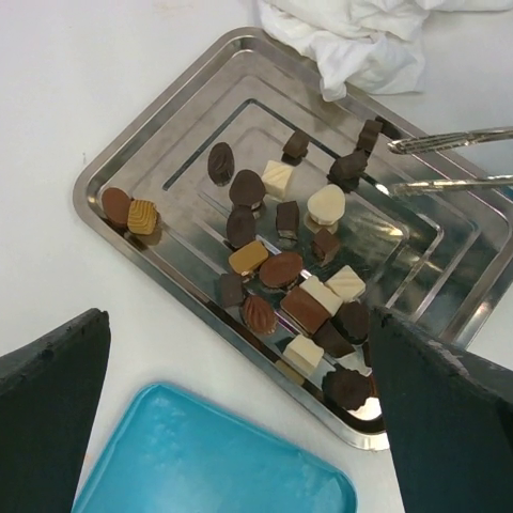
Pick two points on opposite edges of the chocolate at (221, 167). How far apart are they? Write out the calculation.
True span: about 3.9 cm
Edge pixels: (221, 142), (221, 185)
Span in pixels = 185 - 142 = 43 px
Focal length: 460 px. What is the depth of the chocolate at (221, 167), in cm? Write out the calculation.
Distance from the camera = focal length * true span / span in pixels = 460 * 3.9 / 43 = 41.7 cm
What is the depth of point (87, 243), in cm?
40.9
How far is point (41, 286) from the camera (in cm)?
39.9
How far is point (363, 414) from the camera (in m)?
0.355
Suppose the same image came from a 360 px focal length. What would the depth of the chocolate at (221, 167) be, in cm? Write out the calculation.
Distance from the camera = focal length * true span / span in pixels = 360 * 3.9 / 43 = 32.7 cm
